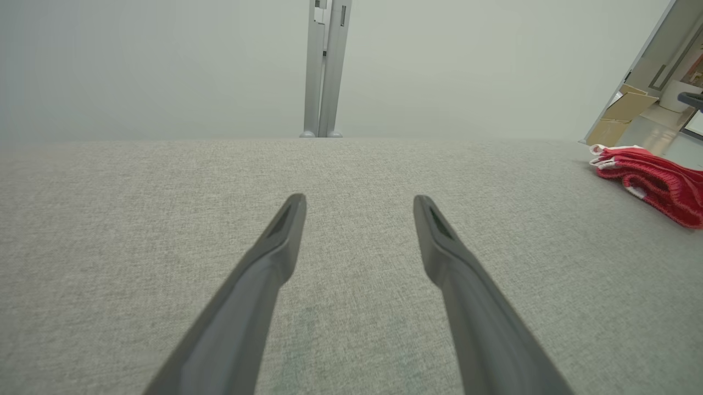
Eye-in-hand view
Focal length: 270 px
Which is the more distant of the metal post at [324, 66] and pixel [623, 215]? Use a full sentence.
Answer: Given the metal post at [324, 66] and pixel [623, 215], the farther one from the lens is the metal post at [324, 66].
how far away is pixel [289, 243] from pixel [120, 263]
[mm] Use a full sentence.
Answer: Pixel [289, 243] lies at a distance from pixel [120, 263] of about 133 millimetres.
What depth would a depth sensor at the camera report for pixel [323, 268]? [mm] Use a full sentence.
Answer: The camera's distance to pixel [323, 268] comes out to 165 millimetres.
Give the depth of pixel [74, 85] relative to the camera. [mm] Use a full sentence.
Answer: Relative to the camera, pixel [74, 85] sits at a depth of 447 millimetres.
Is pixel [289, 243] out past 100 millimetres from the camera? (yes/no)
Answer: No.
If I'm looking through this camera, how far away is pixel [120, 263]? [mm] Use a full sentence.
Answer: The camera's distance to pixel [120, 263] comes out to 147 millimetres.
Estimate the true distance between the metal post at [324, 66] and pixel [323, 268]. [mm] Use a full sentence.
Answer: From the metal post at [324, 66] to pixel [323, 268] it is 505 millimetres.
